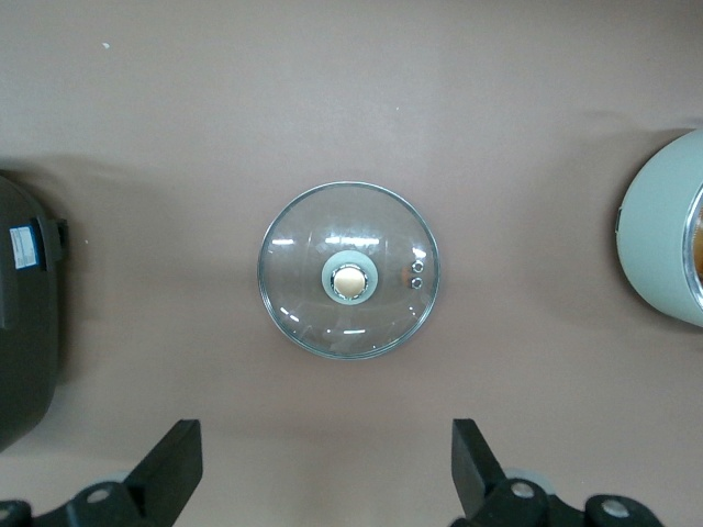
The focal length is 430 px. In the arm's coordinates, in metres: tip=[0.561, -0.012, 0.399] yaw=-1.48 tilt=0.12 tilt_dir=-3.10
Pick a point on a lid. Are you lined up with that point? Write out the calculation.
Lid: at (349, 258)
Spot straight below the gripper: (348, 256)
Offset right in the image ≈ 0.002 m
Offset up in the image ≈ -0.003 m
Image right, in the arm's axes = (cos(yaw), sin(yaw)) = (cos(-1.48), sin(-1.48)) = (0.091, -0.996)
Image up, in the arm's axes = (-sin(yaw), cos(yaw)) = (0.996, 0.091)
Move = offset right · image right + offset up · image up = 0.002 · (0.091, -0.996) + (-0.003) · (0.996, 0.091) = (-0.003, -0.002) m
New position = tip + move = (0.561, -0.012) + (-0.003, -0.002) = (0.558, -0.014) m
Distance to move = √((-0.003)² + (-0.002)²) = 0.004 m
Lined up (within 0.02 m)? 0.004 < 0.02, so yes
